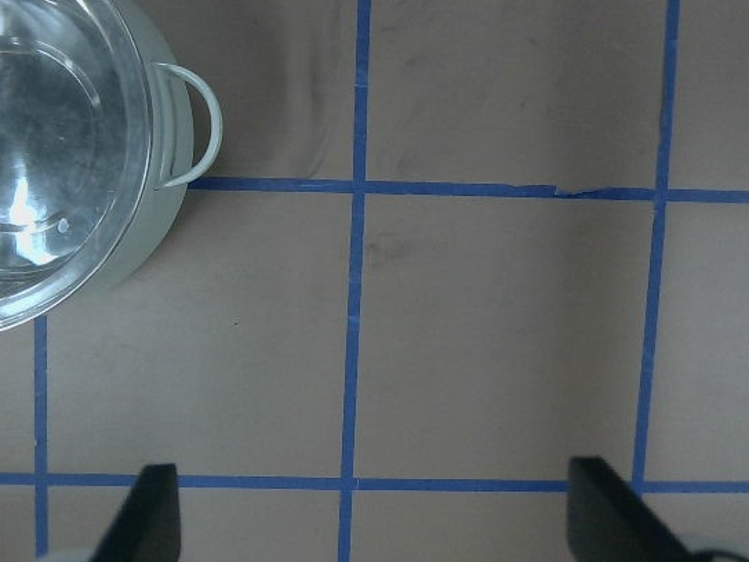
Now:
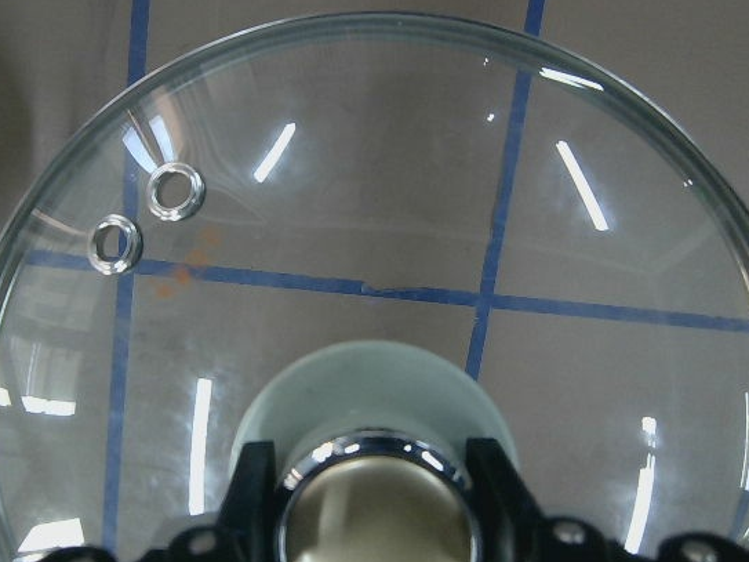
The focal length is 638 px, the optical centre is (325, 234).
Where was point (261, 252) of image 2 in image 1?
[473, 163]
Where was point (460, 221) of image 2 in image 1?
[635, 125]
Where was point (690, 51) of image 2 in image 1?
out of view
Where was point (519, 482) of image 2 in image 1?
on the gripper
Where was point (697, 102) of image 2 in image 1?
out of view
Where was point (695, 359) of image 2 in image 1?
out of view
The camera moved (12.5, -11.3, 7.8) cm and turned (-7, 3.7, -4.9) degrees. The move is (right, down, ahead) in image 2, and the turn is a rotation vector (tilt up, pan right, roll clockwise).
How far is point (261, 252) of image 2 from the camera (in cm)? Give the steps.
In image 1: (473, 163)
Lens distortion: small
Corrected for the turn = (473, 163) rotated by (7, -3.7, 4.9) degrees = (442, 96)
Shift in x = 442 - 261 = 181 px
Pixels from centre = 442 - 325 = 117 px
Depth = (focal length * move right - pixels from centre * move ahead) / shift = (638 * 12.5 - 117 * 7.8) / 181 = (7975 - 912.6) / 181 = 7062.4 / 181 = 39.0 cm
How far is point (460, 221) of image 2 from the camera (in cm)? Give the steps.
In image 1: (635, 125)
Lens distortion: small
Corrected for the turn = (635, 125) rotated by (7, -3.7, 4.9) degrees = (604, 73)
Shift in y = 73 - 221 = -148 px
Pixels from centre = 73 - 234 = -161 px
Depth = (focal length * move down - pixels from centre * move ahead) / shift = (638 * (-11.3) - (-161) * 7.8) / (-148) = (-7209.4 - (-1255.8)) / (-148) = -5953.6 / (-148) = 40.2 cm
